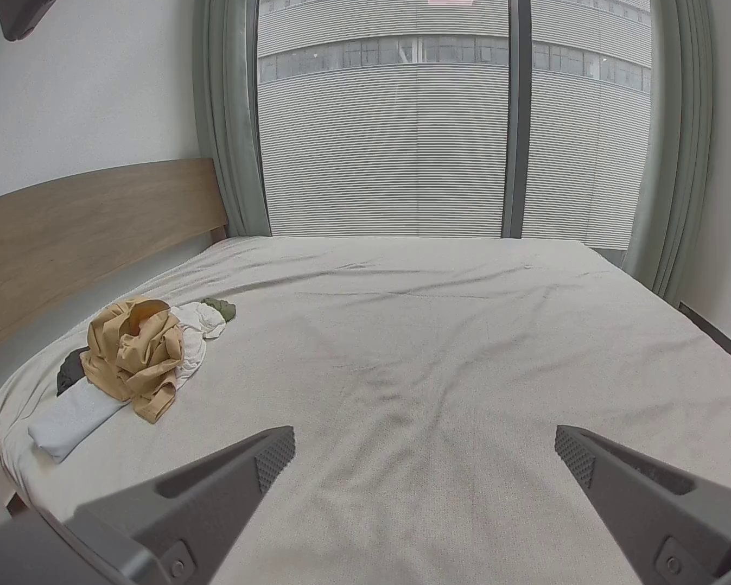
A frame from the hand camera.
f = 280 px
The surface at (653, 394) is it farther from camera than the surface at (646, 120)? no
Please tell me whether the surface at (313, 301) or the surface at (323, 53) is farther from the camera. surface at (323, 53)
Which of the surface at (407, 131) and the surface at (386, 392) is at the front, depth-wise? surface at (386, 392)
